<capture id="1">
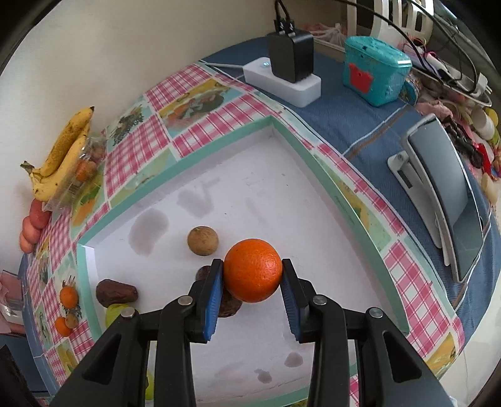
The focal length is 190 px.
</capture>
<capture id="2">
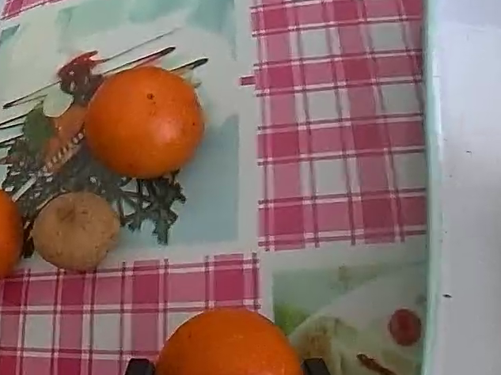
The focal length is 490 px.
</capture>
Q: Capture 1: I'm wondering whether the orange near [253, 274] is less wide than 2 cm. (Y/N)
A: N
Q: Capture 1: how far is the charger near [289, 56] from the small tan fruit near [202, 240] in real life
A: 20.8 cm
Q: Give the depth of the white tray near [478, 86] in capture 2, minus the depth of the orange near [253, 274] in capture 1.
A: 4.3 cm
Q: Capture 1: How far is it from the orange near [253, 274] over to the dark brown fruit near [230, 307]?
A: 5.3 cm
